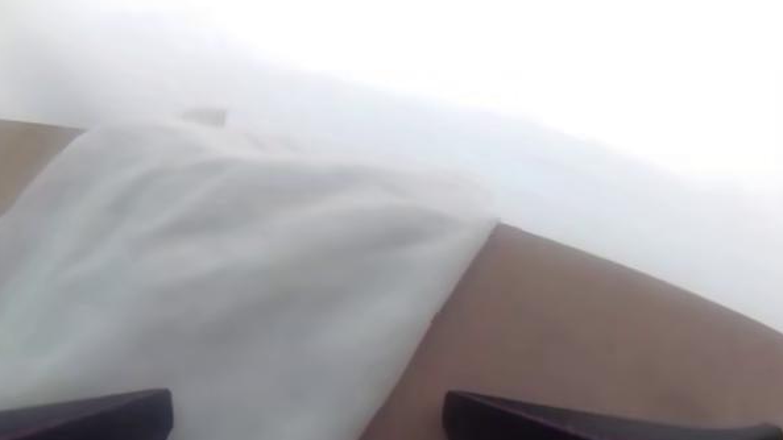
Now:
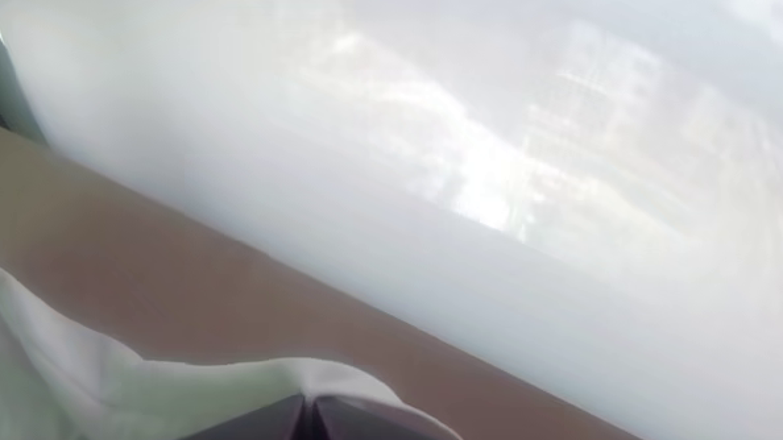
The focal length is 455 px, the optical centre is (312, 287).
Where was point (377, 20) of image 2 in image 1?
out of view
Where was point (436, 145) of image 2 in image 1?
out of view
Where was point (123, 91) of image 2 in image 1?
out of view
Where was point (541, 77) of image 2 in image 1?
out of view
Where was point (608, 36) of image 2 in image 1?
out of view
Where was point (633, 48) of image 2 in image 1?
out of view
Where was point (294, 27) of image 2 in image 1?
out of view
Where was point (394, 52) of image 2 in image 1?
out of view
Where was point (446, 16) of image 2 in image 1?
out of view
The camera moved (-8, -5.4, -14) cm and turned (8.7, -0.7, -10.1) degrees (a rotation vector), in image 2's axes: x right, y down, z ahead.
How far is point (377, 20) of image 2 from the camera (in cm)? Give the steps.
In image 1: out of view, so can't triangulate
Depth by eye ≈ 35.4 cm
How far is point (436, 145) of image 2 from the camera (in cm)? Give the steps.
In image 1: out of view, so can't triangulate
Depth by eye ≈ 43.1 cm
